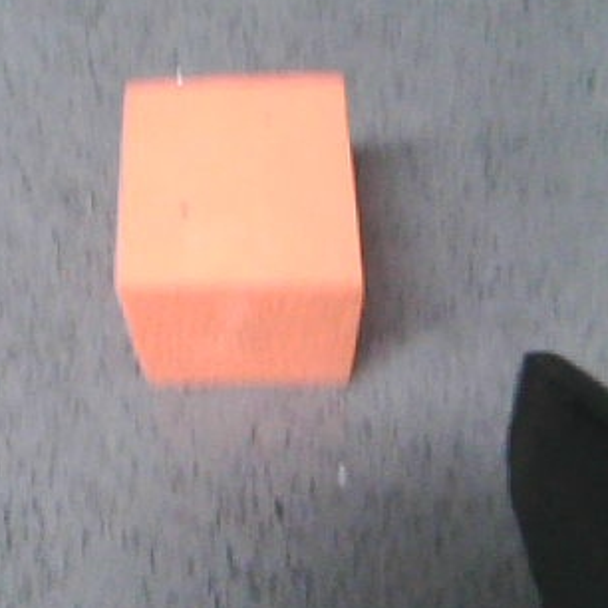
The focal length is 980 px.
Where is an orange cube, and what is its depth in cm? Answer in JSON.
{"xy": [239, 279], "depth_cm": 23.4}
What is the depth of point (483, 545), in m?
0.253
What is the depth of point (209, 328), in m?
0.253
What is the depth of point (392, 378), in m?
0.280
